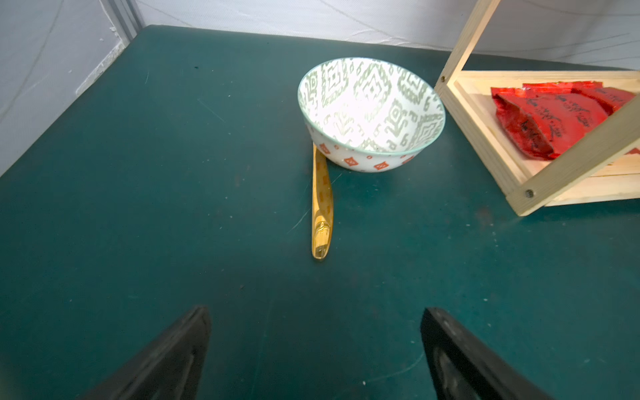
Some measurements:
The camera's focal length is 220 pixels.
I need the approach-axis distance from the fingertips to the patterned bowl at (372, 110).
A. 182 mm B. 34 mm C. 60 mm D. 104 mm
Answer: A. 182 mm
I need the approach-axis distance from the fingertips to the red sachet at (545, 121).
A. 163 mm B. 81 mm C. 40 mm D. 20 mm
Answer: A. 163 mm
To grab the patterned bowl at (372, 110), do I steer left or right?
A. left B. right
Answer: B. right
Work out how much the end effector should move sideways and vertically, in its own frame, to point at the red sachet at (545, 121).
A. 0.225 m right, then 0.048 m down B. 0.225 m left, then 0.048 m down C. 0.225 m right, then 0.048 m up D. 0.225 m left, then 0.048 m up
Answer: C. 0.225 m right, then 0.048 m up
